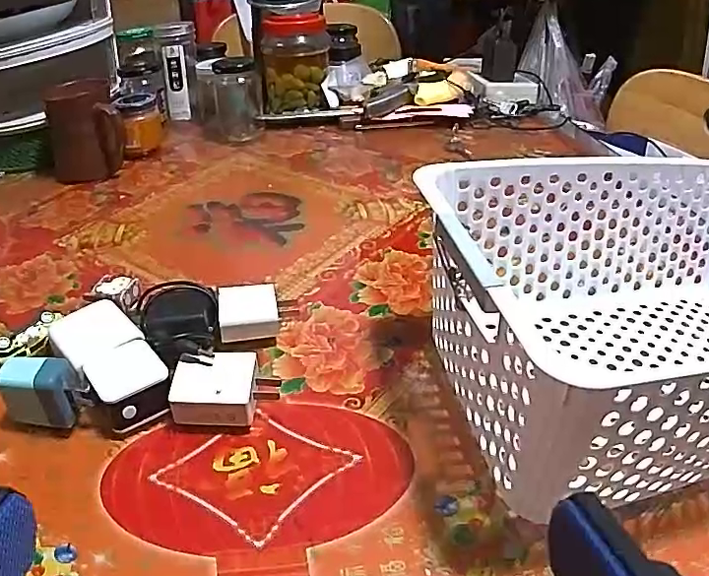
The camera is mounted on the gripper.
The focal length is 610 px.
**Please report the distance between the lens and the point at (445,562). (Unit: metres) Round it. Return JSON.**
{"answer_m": 0.28}

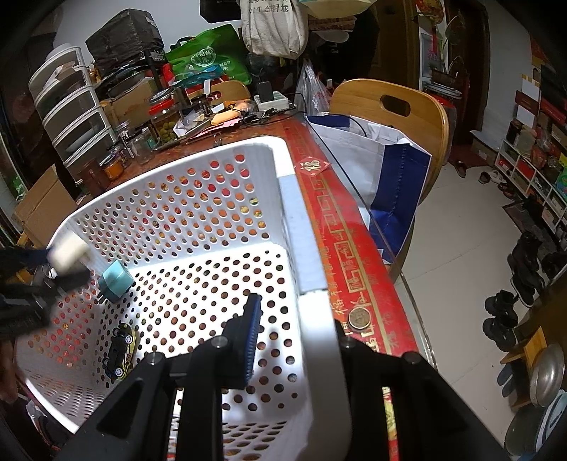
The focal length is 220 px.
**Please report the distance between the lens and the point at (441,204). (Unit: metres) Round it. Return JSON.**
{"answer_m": 1.24}

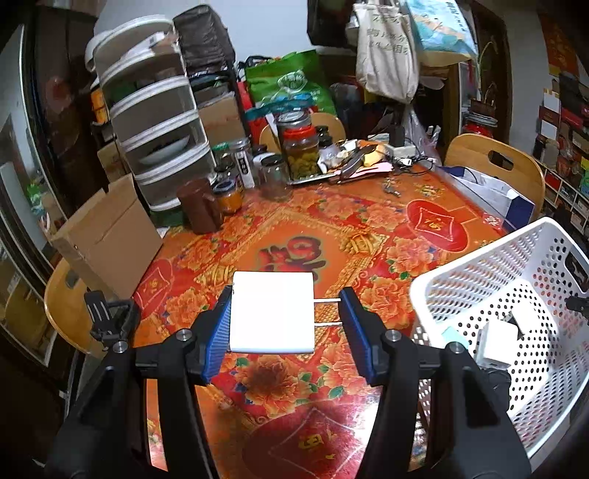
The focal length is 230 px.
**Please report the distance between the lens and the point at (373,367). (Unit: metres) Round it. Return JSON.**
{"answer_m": 0.06}

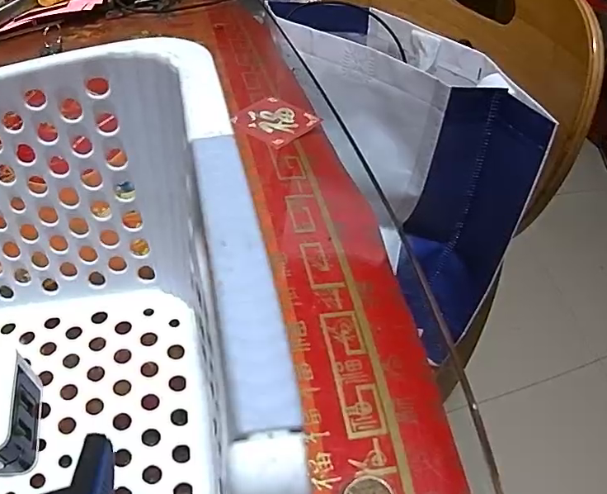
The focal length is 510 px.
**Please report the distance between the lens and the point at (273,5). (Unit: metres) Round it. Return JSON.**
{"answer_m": 0.57}

